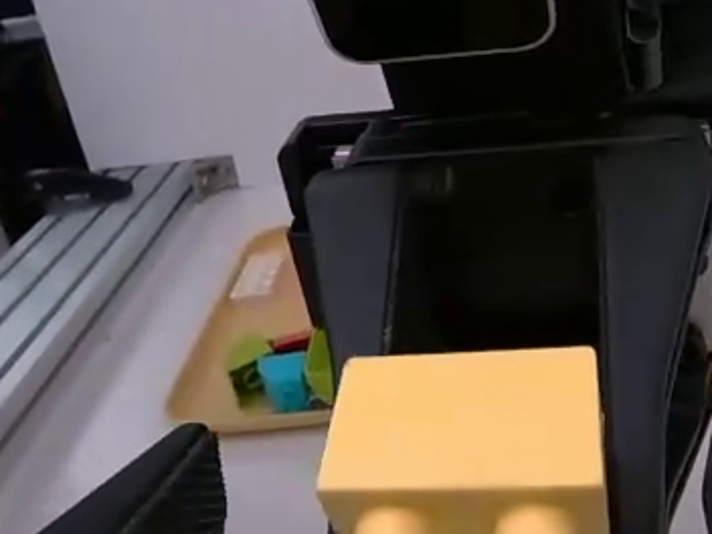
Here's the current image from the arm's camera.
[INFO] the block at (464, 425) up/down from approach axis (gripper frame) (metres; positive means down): -0.007
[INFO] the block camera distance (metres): 0.091
